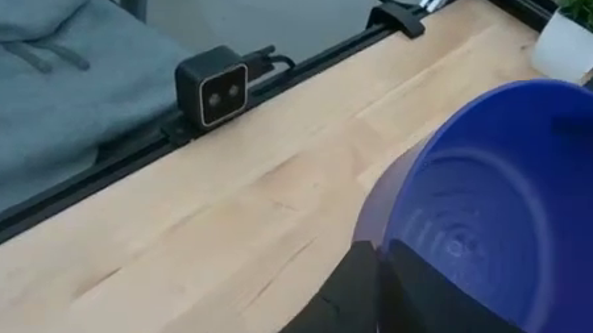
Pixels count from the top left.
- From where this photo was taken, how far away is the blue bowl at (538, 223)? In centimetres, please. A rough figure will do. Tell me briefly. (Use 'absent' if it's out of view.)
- The depth is 15 cm.
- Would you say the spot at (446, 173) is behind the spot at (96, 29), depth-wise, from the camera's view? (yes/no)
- No
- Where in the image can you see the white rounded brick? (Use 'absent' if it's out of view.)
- absent
